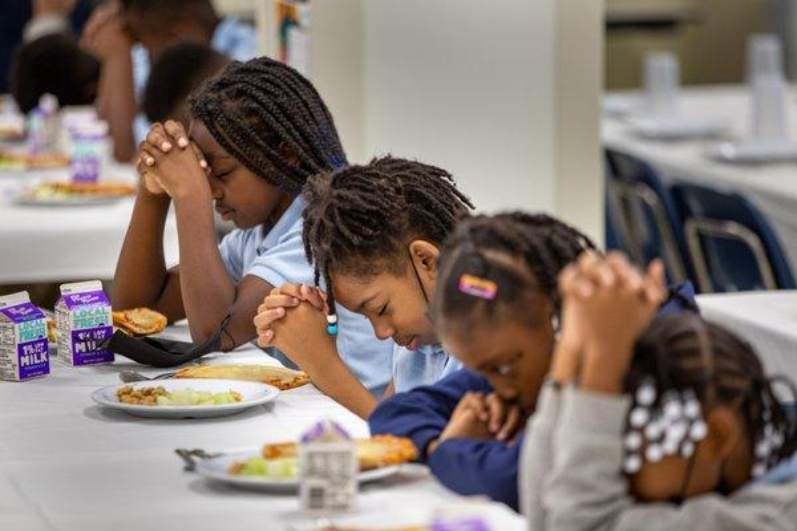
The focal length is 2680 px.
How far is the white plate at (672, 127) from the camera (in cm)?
993.0
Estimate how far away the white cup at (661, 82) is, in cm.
1103.8
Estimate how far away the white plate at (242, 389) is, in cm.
393.7
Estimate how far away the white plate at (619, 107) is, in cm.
1168.2
